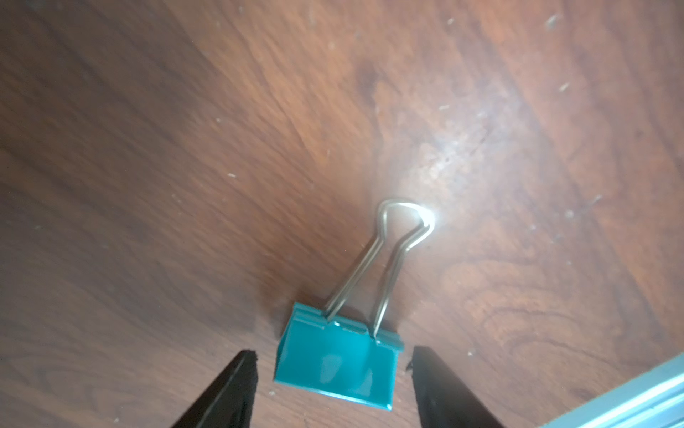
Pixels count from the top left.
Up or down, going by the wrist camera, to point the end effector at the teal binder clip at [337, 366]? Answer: down
